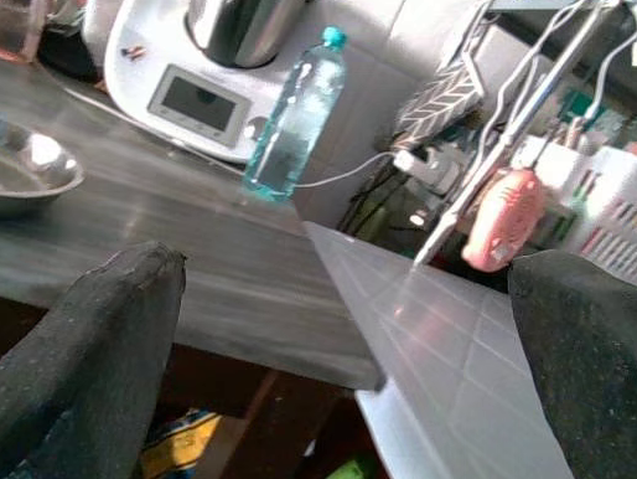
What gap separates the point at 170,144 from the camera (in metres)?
0.690

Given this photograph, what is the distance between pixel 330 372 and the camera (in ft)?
1.218

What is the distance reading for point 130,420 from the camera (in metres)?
0.075

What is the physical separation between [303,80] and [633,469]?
1.967ft

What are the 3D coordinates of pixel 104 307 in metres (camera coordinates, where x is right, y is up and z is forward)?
(-0.030, -0.009, 0.069)

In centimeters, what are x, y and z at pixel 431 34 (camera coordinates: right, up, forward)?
(22.9, 41.7, 101.8)

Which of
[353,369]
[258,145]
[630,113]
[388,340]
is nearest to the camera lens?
[353,369]

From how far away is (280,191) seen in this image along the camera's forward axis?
0.678 m

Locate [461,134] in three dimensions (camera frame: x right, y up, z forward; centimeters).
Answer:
(25.4, 18.8, 90.1)

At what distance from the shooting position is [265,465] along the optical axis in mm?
425

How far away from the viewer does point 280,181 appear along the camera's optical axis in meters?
0.673

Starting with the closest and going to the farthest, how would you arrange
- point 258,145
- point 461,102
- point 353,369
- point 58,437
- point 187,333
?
point 58,437 < point 187,333 < point 353,369 < point 258,145 < point 461,102

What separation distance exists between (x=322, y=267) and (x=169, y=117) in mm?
311

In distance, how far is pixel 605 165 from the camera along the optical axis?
79.6 cm

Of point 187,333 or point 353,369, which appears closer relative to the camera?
point 187,333

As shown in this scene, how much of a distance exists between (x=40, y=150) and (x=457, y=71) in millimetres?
707

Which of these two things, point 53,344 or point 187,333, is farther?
point 187,333

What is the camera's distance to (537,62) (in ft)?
2.348

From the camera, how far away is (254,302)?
1.293 ft

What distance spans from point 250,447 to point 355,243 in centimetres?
34.4

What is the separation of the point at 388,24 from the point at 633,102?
19.11 inches

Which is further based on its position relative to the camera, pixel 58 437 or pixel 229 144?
pixel 229 144

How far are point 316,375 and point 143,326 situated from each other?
30.4 cm
